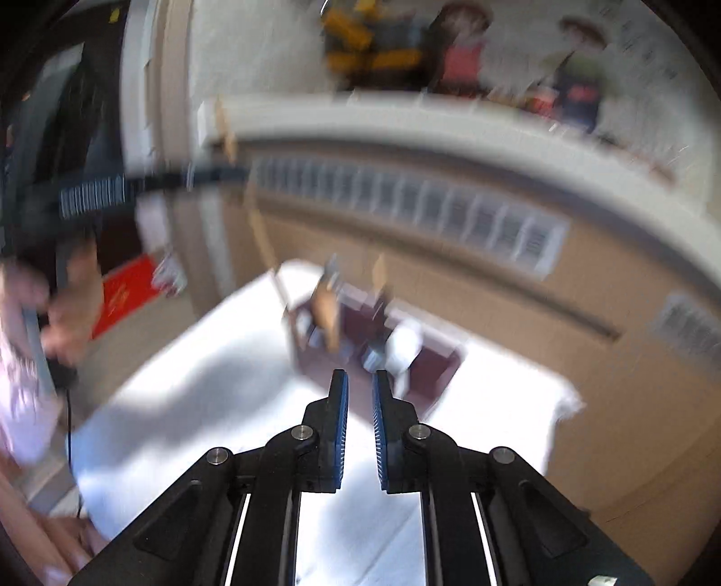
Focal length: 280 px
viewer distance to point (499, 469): 6.1 cm
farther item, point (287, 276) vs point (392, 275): point (287, 276)
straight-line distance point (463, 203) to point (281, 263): 44.6 cm
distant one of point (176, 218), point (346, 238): point (176, 218)
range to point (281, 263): 63.9 cm
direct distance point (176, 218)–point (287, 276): 39.3 cm
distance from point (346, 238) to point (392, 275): 10.8 cm
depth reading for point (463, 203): 33.4 cm
